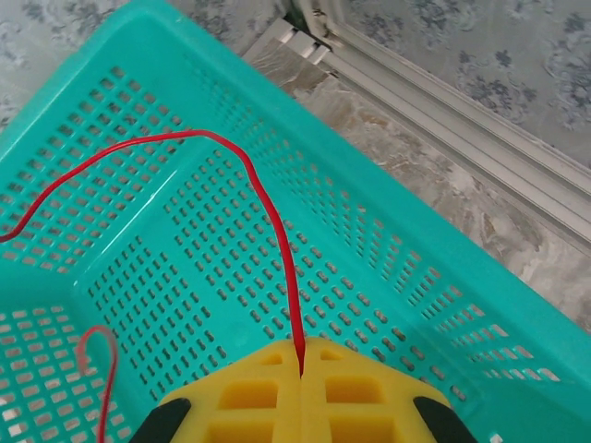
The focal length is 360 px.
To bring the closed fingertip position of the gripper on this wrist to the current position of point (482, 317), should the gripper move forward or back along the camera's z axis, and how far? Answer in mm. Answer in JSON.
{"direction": "forward", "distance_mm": 47}

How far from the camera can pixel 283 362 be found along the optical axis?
7.9 cm

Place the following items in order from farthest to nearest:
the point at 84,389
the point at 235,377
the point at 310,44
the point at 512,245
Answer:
the point at 310,44 → the point at 84,389 → the point at 512,245 → the point at 235,377

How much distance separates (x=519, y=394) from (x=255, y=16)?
0.345 metres

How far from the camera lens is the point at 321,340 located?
3.57 inches

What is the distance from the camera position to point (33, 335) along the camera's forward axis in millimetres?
262

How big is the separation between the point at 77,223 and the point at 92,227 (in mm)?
13

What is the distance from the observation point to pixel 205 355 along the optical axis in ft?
0.859

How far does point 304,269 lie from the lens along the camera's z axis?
25.3 centimetres

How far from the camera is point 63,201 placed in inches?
10.52

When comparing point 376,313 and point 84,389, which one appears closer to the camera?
point 376,313

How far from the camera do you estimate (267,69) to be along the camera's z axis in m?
0.310

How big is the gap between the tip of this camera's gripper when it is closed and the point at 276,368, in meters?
0.019

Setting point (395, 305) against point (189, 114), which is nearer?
point (395, 305)

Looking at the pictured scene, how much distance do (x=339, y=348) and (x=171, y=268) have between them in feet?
0.768

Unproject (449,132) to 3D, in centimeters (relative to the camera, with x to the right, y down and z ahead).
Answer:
(11.9, -7.0, 28.0)

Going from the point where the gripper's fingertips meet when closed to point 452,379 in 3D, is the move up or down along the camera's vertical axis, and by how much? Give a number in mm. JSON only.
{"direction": "down", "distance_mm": 56}

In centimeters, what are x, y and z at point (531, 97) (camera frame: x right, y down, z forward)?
(16.1, -8.6, 24.5)

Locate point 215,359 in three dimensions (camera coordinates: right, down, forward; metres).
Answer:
(-0.059, 0.099, 0.260)

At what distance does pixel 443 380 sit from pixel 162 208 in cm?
24.5

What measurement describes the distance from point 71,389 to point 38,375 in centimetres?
2.4

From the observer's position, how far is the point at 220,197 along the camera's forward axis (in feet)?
0.950

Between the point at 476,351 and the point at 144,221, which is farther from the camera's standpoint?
the point at 144,221

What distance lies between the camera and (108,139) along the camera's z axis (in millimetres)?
265

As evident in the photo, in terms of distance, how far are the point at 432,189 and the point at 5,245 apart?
30.7cm

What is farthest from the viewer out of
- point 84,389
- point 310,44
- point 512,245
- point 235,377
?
point 310,44

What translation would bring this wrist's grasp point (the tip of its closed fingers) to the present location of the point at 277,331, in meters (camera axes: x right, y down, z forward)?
(-0.014, 0.041, 0.156)
